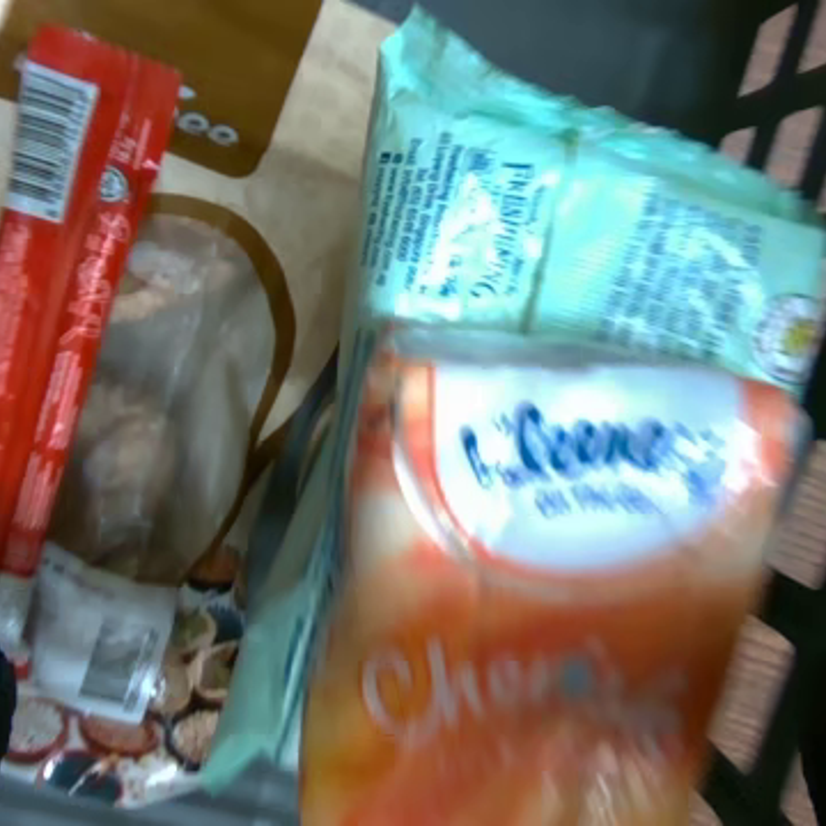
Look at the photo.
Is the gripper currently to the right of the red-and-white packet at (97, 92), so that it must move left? Yes.
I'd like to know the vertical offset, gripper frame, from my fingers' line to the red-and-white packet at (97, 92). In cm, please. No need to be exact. 6 cm up.
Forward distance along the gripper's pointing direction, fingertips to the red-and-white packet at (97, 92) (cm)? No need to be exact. 11 cm.
